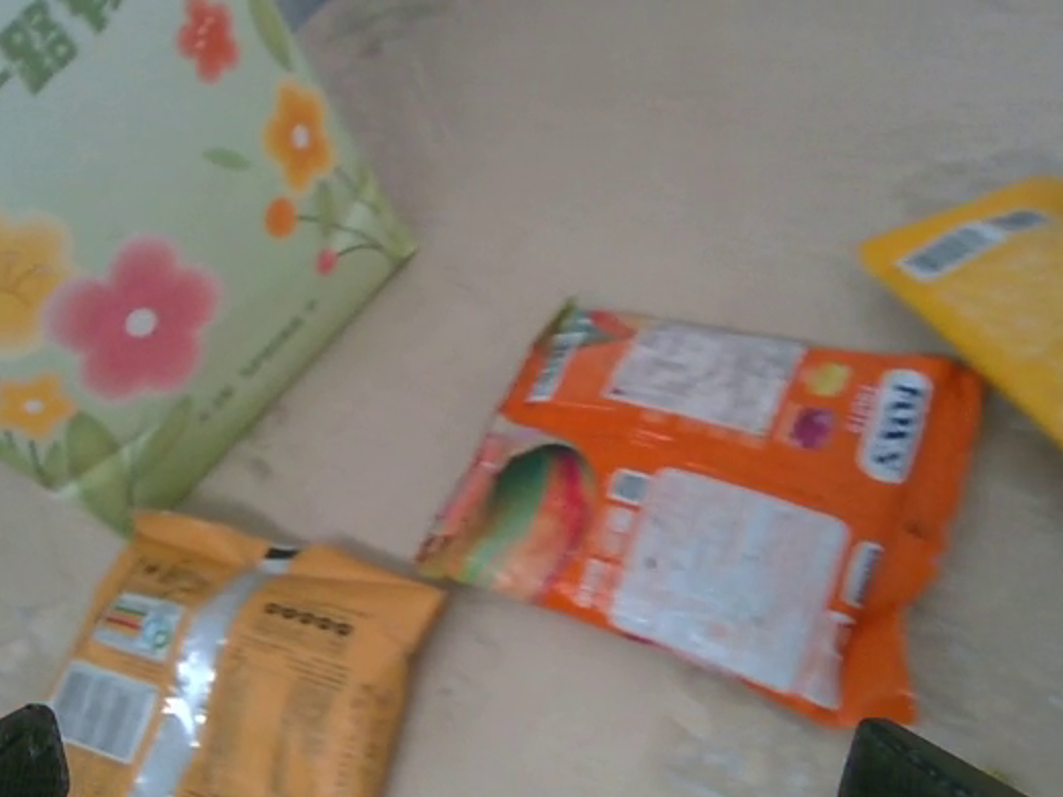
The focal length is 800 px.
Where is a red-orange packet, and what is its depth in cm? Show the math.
Position in the image: (734, 500)
Endpoints: (478, 451), (942, 552)
Size in pixels = sqrt((942 - 478)^2 + (552 - 451)^2) = 475 px
Real size ≈ 16.1 cm
Distance = focal length * real size / size in pixels = 800 * 16.1 / 475 = 27.1 cm
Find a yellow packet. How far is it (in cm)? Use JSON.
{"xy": [1002, 270], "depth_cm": 27.3}
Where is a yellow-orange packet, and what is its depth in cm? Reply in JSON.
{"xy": [233, 687], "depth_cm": 29.0}
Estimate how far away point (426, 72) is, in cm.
50.3
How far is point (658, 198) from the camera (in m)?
0.38
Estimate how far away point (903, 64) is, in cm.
36.8
